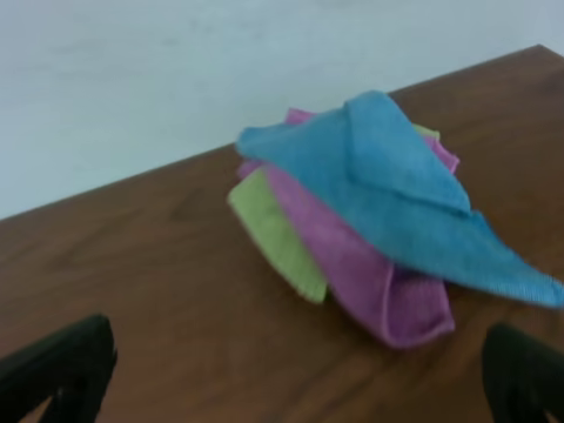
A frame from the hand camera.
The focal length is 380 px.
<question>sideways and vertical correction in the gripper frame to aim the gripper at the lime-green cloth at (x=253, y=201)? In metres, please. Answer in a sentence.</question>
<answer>The sideways and vertical offset from the gripper's axis to the lime-green cloth at (x=253, y=201) is 0.040 m to the left and 0.069 m down.</answer>
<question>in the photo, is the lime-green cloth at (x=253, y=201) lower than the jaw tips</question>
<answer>No.</answer>
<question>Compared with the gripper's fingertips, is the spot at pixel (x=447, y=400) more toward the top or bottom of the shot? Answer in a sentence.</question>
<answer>The spot at pixel (x=447, y=400) is closer to the bottom edge than the gripper's fingertips.</answer>
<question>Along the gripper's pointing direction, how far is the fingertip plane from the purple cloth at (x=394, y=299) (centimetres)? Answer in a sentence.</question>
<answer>To be level with the purple cloth at (x=394, y=299), the gripper must still advance 17.7 cm.</answer>
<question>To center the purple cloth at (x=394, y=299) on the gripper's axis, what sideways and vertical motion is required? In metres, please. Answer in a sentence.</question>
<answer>The in-plane displacement from the gripper axis to the purple cloth at (x=394, y=299) amounts to 0.078 m to the right and 0.121 m down.</answer>
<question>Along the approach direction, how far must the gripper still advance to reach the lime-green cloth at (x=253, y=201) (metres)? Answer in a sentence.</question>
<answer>Projected onto the approach axis, the distance from the fingertips to the lime-green cloth at (x=253, y=201) comes to 0.253 m.</answer>
